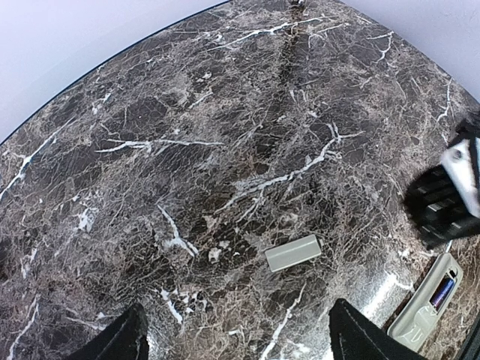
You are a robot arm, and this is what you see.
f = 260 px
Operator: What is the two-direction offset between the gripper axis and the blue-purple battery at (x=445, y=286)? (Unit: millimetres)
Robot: right: 246; down: 112
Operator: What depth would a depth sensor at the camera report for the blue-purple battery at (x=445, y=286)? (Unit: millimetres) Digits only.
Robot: 212
